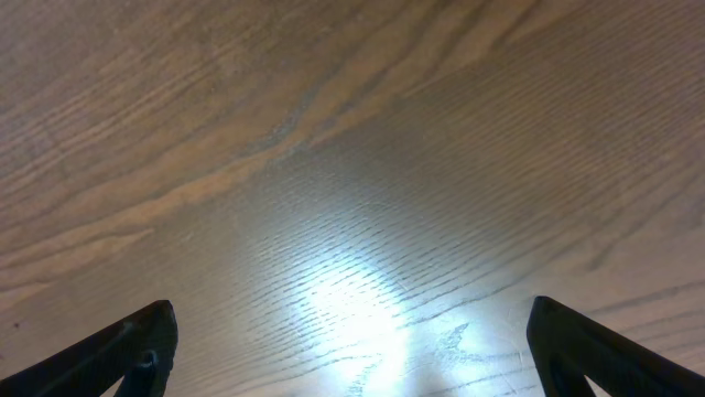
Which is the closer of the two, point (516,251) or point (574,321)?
point (574,321)
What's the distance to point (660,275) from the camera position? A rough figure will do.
about 27cm
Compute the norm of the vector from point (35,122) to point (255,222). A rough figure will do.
about 18cm
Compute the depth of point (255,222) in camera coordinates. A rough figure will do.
about 27cm
